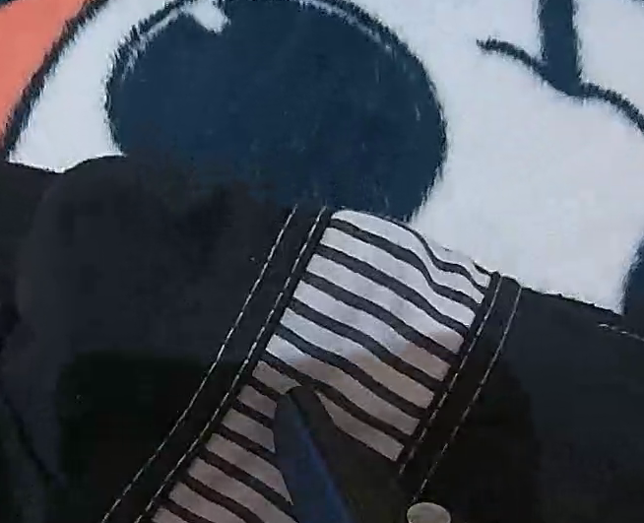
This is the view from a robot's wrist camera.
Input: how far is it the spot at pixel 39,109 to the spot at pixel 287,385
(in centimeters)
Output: Around 12.0 centimeters
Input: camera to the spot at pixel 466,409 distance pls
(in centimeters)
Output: Around 11.4 centimeters
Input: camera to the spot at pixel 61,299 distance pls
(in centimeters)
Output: Around 10.7 centimeters
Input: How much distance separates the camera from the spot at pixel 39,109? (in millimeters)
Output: Around 169 millimeters
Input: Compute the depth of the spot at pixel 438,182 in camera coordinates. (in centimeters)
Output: Around 15.3 centimeters
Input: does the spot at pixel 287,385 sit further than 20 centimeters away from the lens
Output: No
